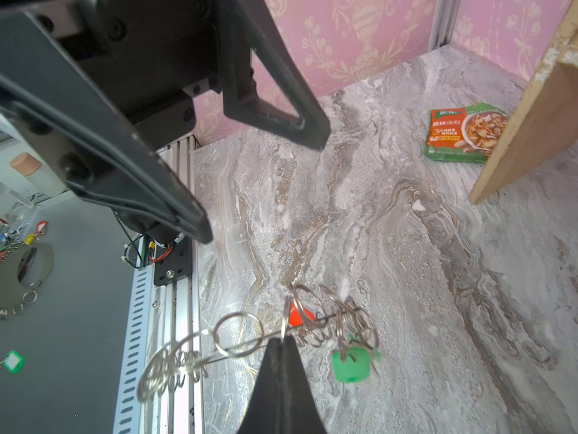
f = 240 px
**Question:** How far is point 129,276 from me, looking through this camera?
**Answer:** The camera sees point 129,276 at a depth of 46.0 centimetres.

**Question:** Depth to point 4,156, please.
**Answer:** The camera sees point 4,156 at a depth of 62.3 centimetres.

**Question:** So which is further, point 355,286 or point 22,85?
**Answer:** Between point 355,286 and point 22,85, the greater distance from the camera belongs to point 355,286.

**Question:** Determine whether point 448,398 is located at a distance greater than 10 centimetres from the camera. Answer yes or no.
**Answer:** yes

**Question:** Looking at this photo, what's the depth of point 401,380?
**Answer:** Along the camera's viewing axis, point 401,380 is 29.1 centimetres out.

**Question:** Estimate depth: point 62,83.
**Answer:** Point 62,83 sits 6.7 centimetres from the camera.

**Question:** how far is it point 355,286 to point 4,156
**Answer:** Point 4,156 lies at a distance from point 355,286 of about 93.5 centimetres.

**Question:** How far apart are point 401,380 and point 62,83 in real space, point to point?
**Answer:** Straight-line distance, point 401,380 to point 62,83: 36.6 centimetres.

